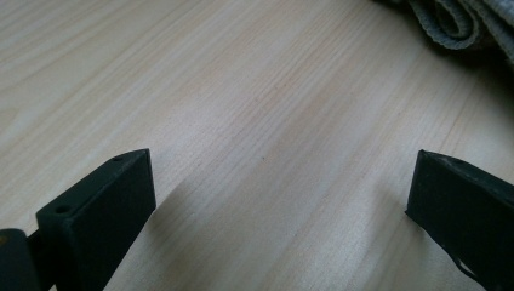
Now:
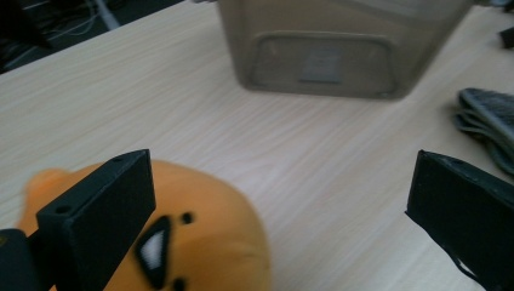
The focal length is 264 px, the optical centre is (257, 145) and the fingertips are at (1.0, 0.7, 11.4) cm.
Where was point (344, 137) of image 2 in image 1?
[170, 37]
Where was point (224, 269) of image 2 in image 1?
out of view
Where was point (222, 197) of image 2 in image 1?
out of view
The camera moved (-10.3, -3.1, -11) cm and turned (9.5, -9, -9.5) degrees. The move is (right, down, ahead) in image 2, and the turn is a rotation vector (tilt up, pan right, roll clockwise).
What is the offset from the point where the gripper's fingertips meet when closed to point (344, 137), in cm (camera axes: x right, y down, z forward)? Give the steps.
Same point in image 1: (170, 37)
Lens distortion: small
With the camera's turn undone = (170, 37) rotated by (-9.5, 9, 9.5) degrees = (231, 79)
Disparity in x = 231 - 344 = -113 px
Pixels from centre = 231 - 257 = -26 px
Depth = (focal length * move right - pixels from centre * move ahead) / disparity = (264 * (-10.3) - (-26) * (-11)) / (-113) = (-2719.2 - 286) / (-113) = -3005.2 / (-113) = 26.6 cm
Right of the camera = (x - centre x) * depth / focal length = (344 - 257) * 26.6 / 264 = 8.8 cm
Down from the camera = (y - centre y) * depth / focal length = (137 - 145) * 26.6 / 264 = -0.8 cm
From the fingertips = (right, down, depth) - fingertips = (8.8, -0.8, 26.6) - (1.0, 0.7, 11.4) = (7.8, -1.5, 15.2) cm
Between the fingers? no
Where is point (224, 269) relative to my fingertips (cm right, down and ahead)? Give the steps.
Same point in image 1: out of view, so can't triangulate
Depth by eye: about 11.8 cm
Right of the camera = (x - centre x) * depth / focal length = (224 - 257) * 11.8 / 264 = -1.5 cm
Down from the camera = (y - centre y) * depth / focal length = (269 - 145) * 11.8 / 264 = 5.5 cm
From the fingertips = (right, down, depth) - fingertips = (-1.5, 5.5, 11.8) - (1.0, 0.7, 11.4) = (-2.5, 4.8, 0.4) cm
Between the fingers? no
